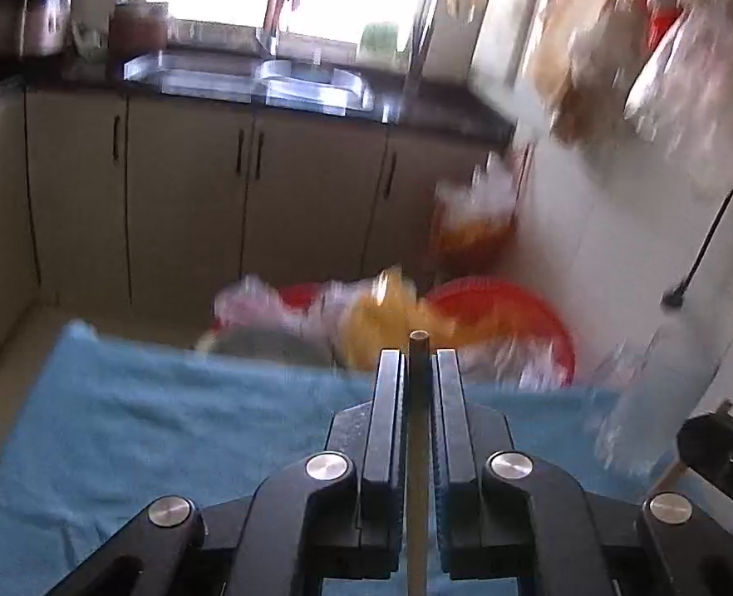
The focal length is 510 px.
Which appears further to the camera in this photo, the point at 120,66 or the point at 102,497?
the point at 120,66

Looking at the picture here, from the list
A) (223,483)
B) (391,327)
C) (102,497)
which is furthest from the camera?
(391,327)

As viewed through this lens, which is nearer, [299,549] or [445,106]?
[299,549]

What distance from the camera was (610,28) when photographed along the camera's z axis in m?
0.741

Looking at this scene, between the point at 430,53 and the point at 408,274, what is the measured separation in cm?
80.2

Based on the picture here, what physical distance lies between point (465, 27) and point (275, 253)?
3.358 feet

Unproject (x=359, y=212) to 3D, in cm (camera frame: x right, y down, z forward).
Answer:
(-2.1, -24.4, 145.4)

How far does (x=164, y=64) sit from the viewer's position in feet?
4.677

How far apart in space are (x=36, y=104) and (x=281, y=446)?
4.347ft

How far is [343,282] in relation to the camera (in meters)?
1.584

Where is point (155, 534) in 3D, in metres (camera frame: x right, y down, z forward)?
(-0.034, 0.038, 0.070)

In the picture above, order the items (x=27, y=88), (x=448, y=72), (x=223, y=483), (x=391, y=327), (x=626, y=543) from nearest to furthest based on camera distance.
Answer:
(x=626, y=543) → (x=223, y=483) → (x=391, y=327) → (x=27, y=88) → (x=448, y=72)

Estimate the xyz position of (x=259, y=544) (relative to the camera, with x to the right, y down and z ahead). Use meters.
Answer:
(-0.017, 0.037, 0.070)

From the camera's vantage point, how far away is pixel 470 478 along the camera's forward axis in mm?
84

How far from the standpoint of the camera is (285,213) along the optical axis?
1442 millimetres

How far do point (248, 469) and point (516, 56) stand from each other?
4.343ft

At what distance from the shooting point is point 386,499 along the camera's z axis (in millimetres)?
83

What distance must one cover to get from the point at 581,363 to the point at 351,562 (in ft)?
3.162

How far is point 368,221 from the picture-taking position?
1.472 meters

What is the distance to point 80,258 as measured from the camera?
1485 mm

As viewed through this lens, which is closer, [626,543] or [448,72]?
[626,543]

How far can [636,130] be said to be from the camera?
79.5 centimetres

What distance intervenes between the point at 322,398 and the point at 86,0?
1822 mm
